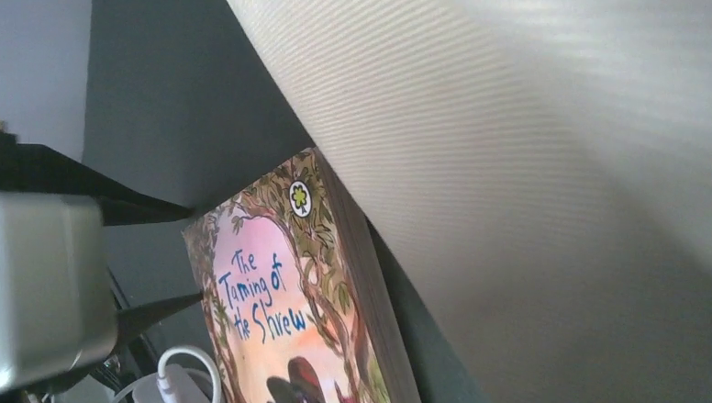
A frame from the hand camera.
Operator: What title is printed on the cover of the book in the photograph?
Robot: The Taming of the Shrew
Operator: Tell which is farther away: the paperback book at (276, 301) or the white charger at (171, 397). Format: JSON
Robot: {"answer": "white charger"}
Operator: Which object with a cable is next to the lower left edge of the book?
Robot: A white plug or charger
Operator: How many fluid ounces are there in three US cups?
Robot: 24 US fluid ounces
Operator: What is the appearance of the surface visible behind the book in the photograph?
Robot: The surface is plain and dark grey.
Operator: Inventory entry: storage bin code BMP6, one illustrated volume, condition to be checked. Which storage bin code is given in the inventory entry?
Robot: The storage bin code given is BMP6.
